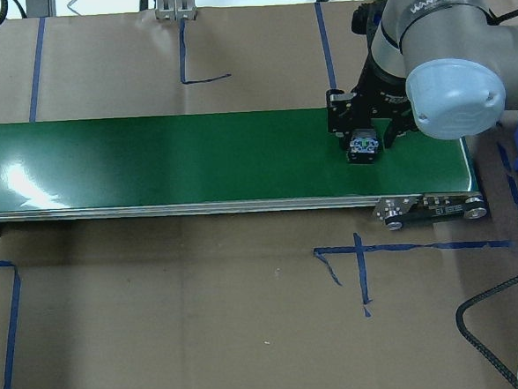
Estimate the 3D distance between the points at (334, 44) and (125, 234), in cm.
48.6
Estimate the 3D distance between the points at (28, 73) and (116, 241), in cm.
35.8
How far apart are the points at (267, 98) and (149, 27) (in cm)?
25.2
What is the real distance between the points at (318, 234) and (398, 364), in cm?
21.3
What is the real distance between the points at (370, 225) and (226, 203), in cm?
21.7
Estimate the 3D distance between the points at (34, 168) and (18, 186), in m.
0.04
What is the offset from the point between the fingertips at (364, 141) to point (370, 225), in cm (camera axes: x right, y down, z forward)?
2.0, 11.4, 3.4
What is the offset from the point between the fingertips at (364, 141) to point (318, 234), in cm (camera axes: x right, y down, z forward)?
-5.6, 12.7, 3.4
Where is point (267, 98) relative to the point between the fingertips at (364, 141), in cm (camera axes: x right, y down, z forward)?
-11.5, -9.7, 13.4
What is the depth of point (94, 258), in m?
0.90
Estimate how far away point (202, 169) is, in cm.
86.6
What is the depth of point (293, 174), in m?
0.85
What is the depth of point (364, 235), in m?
0.88
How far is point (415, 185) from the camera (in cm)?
83.2
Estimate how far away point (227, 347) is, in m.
0.83
